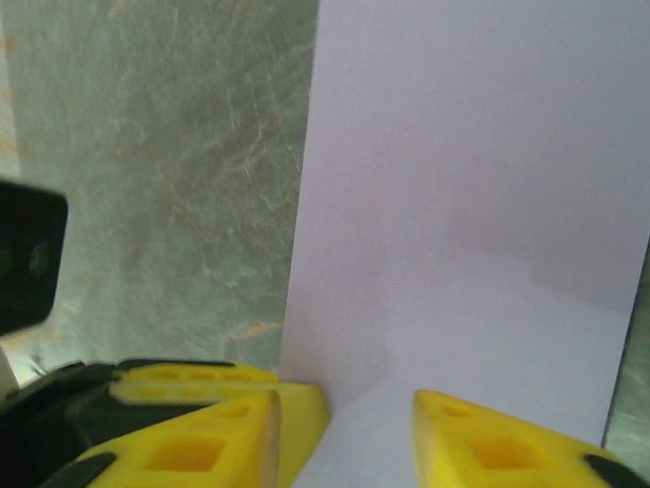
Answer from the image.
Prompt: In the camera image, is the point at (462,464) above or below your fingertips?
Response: below

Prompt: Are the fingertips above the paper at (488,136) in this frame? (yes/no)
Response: no

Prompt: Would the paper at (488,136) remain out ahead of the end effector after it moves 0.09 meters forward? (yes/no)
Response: no

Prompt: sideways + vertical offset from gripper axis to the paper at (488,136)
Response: right 0.044 meters; up 0.048 meters

